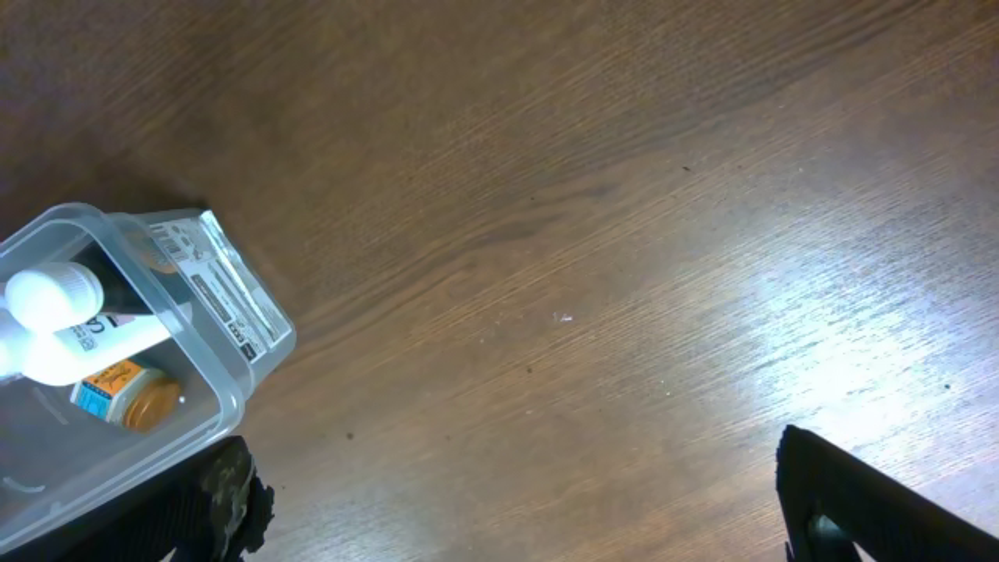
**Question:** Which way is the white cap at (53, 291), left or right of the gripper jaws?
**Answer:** left

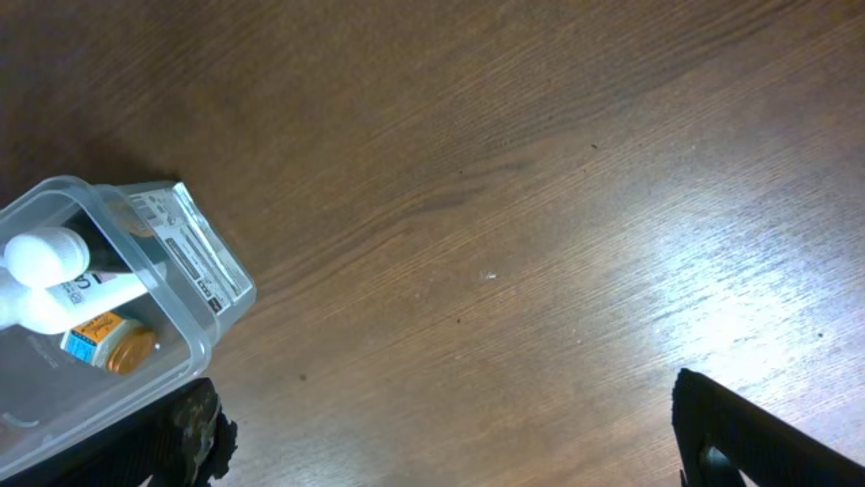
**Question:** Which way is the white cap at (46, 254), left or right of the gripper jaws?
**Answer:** left

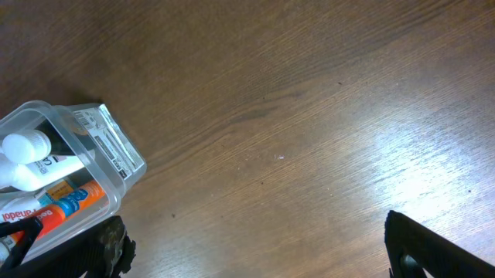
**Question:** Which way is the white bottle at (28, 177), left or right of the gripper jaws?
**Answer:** left

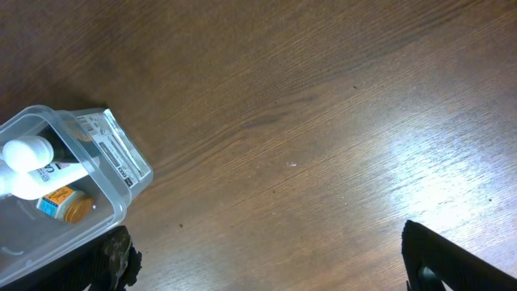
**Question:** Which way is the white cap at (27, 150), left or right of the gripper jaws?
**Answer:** left

